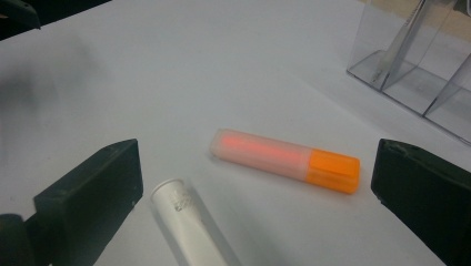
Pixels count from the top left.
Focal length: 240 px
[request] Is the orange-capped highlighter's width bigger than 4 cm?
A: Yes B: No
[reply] B
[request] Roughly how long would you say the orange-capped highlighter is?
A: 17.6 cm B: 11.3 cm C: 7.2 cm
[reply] B
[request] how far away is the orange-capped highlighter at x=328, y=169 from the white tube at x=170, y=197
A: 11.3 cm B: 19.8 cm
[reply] A
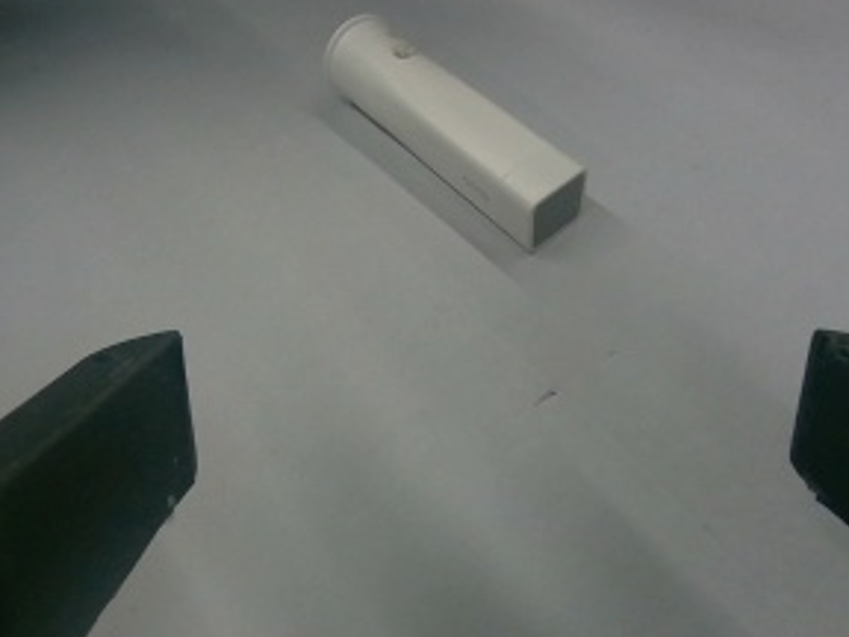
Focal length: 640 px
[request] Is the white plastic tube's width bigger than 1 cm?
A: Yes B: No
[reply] A
